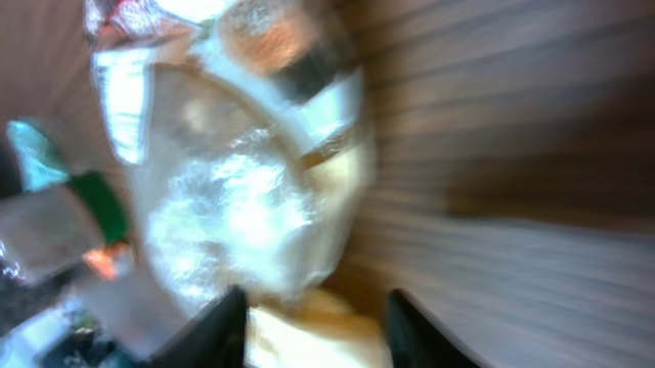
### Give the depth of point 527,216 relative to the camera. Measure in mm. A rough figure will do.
90 mm

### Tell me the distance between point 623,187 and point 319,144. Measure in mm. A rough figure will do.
77 mm

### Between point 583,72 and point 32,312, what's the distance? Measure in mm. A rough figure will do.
743 mm

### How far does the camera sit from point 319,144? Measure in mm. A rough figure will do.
104 mm

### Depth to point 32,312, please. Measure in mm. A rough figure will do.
535 mm

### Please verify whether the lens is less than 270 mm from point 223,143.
yes

